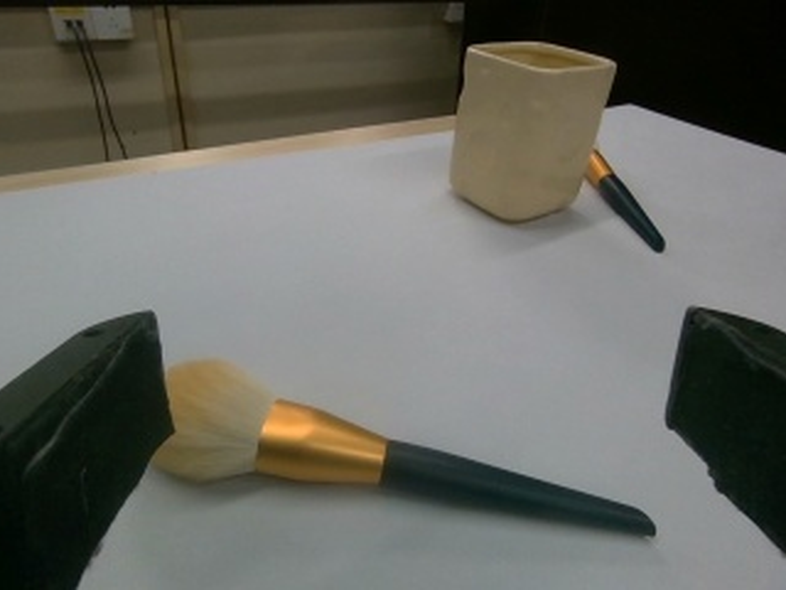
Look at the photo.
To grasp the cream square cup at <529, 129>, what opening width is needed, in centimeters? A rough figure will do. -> Probably around 10 centimeters.
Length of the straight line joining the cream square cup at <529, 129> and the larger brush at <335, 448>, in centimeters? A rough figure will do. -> About 25 centimeters apart.
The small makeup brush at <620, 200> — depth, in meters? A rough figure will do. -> Approximately 0.41 meters.
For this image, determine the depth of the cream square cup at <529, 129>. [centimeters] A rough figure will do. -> The cream square cup at <529, 129> sits about 35 centimeters away.
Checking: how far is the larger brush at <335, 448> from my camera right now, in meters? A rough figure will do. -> The depth is 0.20 meters.
